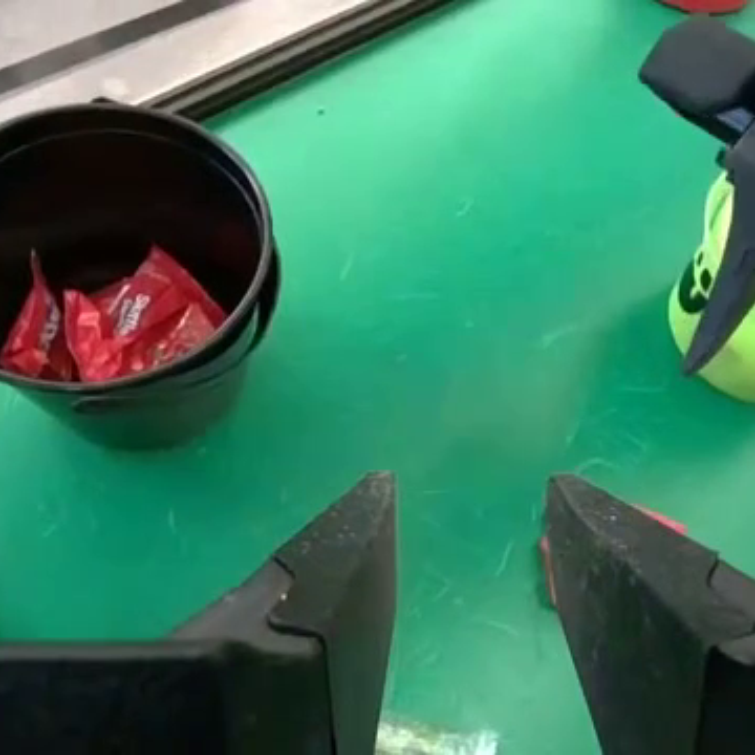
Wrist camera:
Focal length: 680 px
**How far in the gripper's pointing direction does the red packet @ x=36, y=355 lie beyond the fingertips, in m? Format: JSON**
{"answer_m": 0.201}

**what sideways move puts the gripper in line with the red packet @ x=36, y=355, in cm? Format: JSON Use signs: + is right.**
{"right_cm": -18.5}

